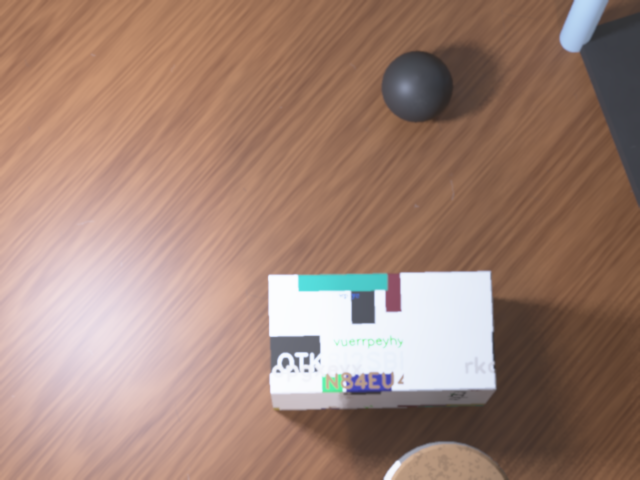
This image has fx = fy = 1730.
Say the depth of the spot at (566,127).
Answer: 41.4 inches
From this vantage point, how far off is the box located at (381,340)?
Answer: 37.3 inches
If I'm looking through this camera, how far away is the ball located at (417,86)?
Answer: 39.8 inches
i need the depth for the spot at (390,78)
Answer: 40.2 inches
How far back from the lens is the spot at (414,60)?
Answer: 40.0 inches
